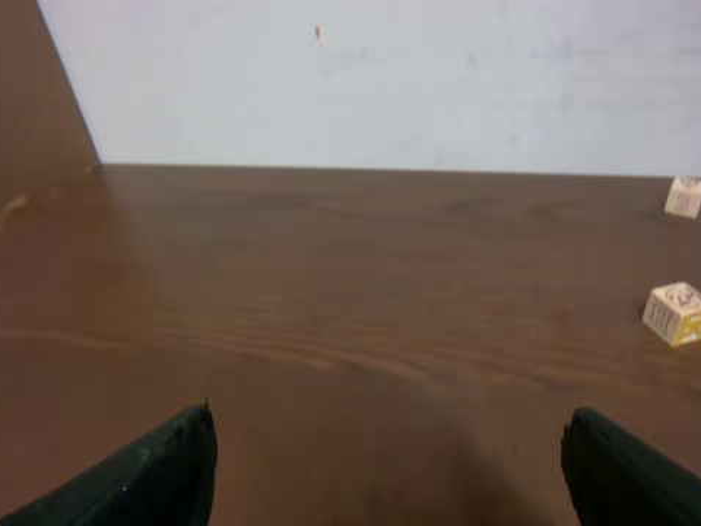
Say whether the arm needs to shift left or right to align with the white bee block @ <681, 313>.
Right.
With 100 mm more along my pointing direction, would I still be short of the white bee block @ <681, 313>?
Yep.
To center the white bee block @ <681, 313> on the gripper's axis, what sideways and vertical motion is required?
Right: 195 mm and down: 97 mm.
